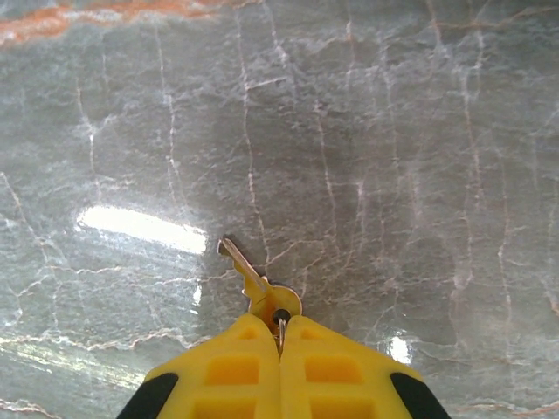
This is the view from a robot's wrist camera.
range to the golden key at pixel (251, 279): 9.1 centimeters
the spot at pixel (507, 137) → the golden key at pixel (251, 279) length: 7.1 centimeters
camera range to the spot at pixel (544, 139): 7.9 centimeters
lens-to-spot at pixel (542, 276) distance: 8.7 centimeters
distance between the spot at pixel (542, 276) and the spot at pixel (544, 139): 3.5 centimeters
lens-to-spot at pixel (507, 137) distance: 7.9 centimeters
the spot at pixel (484, 106) depth value: 7.7 centimeters
